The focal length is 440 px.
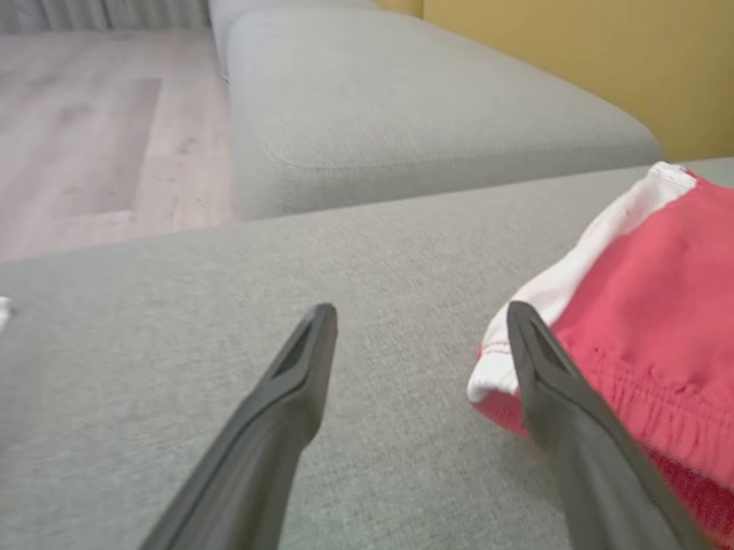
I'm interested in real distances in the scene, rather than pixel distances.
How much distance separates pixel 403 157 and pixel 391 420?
0.363m

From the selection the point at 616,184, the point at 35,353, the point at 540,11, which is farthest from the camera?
the point at 540,11

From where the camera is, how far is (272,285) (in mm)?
222

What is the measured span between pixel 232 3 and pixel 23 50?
166.0cm

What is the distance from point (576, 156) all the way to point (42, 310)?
1.740ft

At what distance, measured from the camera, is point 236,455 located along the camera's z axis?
0.066 m

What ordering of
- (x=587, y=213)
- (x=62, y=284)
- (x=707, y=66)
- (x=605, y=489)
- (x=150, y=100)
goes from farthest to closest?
(x=150, y=100)
(x=707, y=66)
(x=587, y=213)
(x=62, y=284)
(x=605, y=489)

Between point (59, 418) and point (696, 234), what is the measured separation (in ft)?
0.954

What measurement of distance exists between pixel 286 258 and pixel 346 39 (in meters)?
0.715

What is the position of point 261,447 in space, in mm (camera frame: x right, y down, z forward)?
(-16, 27, 68)

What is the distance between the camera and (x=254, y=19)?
1091mm

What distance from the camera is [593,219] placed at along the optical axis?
0.893ft

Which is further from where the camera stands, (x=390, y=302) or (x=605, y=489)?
(x=390, y=302)

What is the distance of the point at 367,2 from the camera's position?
1.566 meters

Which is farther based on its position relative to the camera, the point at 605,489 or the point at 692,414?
the point at 692,414

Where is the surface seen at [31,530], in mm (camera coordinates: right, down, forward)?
(-96, 73, 130)

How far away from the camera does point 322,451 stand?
145mm

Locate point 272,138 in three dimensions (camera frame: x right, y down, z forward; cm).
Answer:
(-10.4, -15.4, 50.6)

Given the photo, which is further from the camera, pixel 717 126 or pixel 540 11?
pixel 540 11

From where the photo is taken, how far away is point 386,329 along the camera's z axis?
0.191m

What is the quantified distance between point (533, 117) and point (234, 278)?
456 millimetres

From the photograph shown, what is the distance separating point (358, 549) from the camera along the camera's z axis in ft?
0.395

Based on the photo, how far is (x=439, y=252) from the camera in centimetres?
24.2
